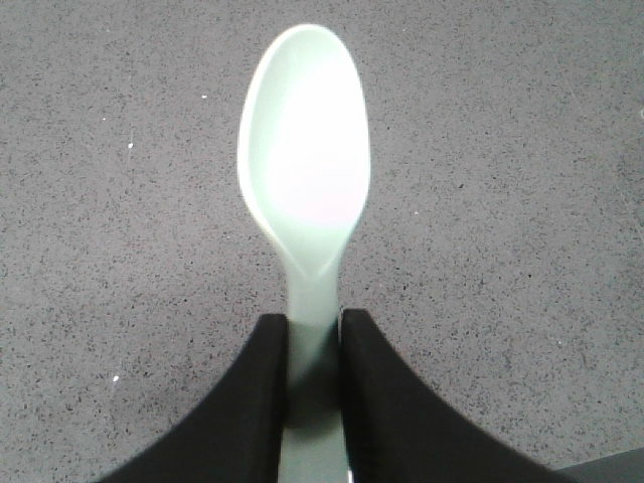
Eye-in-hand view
Measured from the camera, the pale mint-green spoon at (305, 166) is 4.7 in away.
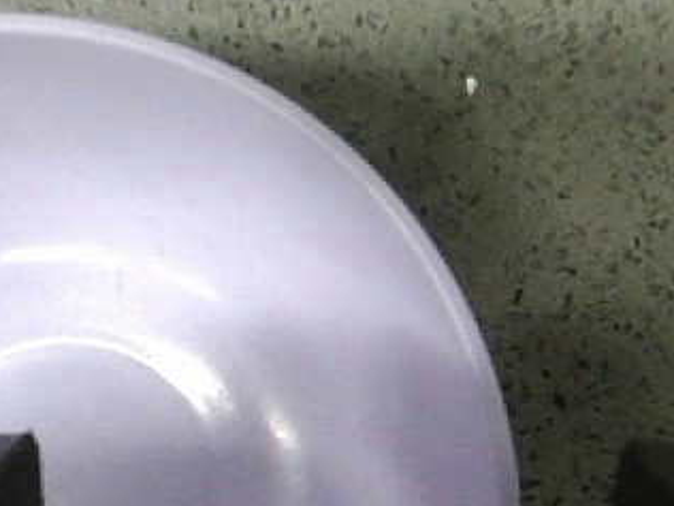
Measured from the camera, the spot at pixel (483, 107) is 8.3 in away.
